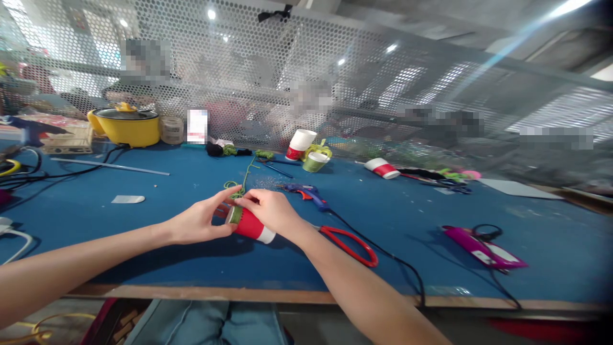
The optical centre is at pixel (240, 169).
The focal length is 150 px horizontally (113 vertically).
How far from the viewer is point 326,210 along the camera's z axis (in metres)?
0.377

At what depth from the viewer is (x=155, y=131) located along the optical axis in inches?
20.56

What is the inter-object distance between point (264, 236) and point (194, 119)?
0.548 meters

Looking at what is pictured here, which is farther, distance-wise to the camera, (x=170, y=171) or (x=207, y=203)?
(x=170, y=171)

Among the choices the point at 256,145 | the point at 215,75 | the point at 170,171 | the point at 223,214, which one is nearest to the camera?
the point at 223,214

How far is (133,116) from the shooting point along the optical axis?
475 millimetres

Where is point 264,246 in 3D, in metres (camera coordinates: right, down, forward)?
(0.043, 0.182, 0.272)

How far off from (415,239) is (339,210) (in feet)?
0.545

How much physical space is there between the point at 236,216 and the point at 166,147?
1.531 ft

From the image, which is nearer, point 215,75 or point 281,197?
point 281,197

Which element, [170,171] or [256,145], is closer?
[170,171]

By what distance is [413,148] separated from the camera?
0.899 meters

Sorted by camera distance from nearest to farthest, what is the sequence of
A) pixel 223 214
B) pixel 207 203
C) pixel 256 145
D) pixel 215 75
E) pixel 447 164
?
pixel 207 203, pixel 223 214, pixel 256 145, pixel 447 164, pixel 215 75

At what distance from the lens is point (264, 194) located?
0.246m

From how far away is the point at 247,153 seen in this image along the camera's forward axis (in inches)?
23.69

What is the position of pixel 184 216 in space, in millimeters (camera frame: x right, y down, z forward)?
(-80, 89, 217)

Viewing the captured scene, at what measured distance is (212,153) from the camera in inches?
21.33

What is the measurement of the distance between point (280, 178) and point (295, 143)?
0.686 ft

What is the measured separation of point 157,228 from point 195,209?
0.183 feet

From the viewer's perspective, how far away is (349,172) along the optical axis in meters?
0.602

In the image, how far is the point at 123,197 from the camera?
0.319 m

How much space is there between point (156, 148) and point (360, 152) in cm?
96.1

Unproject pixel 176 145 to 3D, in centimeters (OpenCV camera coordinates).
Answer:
(-24.5, -12.3, 58.3)
